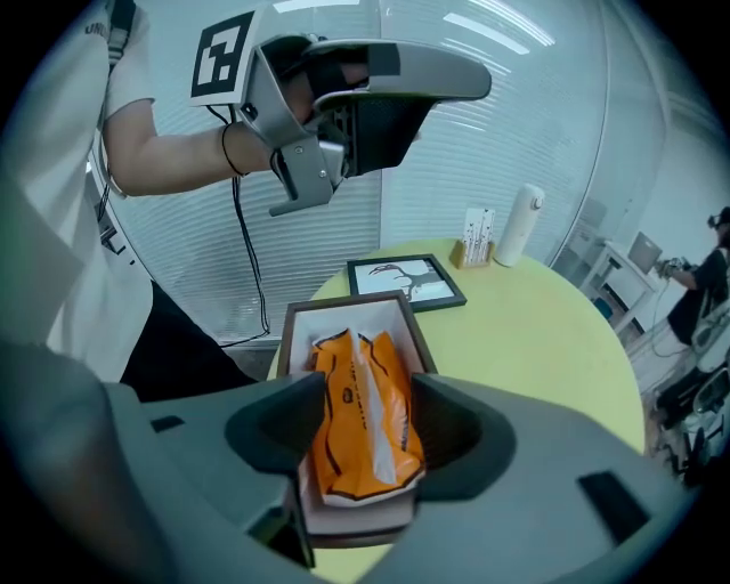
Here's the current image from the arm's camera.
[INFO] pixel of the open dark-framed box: (342, 306)
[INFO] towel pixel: Can't see any towel.
